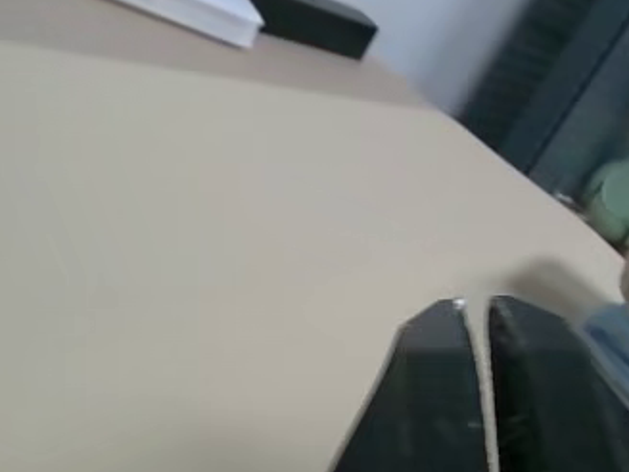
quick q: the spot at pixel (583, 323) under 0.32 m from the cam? No.
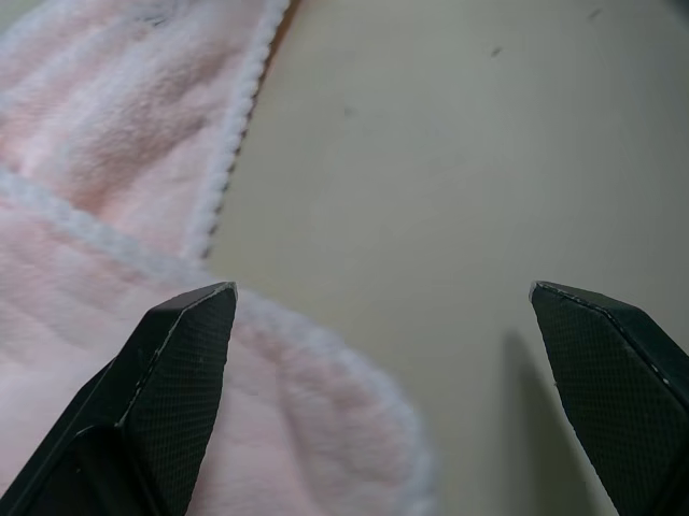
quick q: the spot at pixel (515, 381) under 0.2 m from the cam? Yes.
